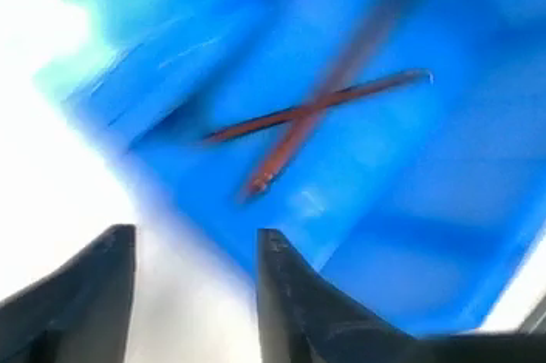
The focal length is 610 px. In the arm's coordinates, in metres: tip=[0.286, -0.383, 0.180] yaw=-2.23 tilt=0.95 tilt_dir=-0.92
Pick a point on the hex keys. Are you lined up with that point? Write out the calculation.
Hex keys: at (320, 105)
Going straight down, the gripper lands at: (95, 213)
Error right in the picture ≈ 0.121 m
Error up in the picture ≈ 0.059 m
Picture right, in the arm's axes = (cos(yaw), sin(yaw)) = (cos(-2.23), sin(-2.23)) = (-0.612, -0.790)
Picture up, in the arm's axes = (-sin(yaw), cos(yaw)) = (0.790, -0.612)
Move = error right * picture right + error up * picture up = 0.121 * (-0.612, -0.790) + 0.059 * (0.790, -0.612) = (-0.027, -0.132) m
Target = tip + move = (0.286, -0.383) + (-0.027, -0.132) = (0.259, -0.515) m
Length of the move = sqrt((-0.027)^2 + (-0.132)^2) = 0.135 m
Lined up (within 0.02 m)? 0.135 >= 0.02, so no
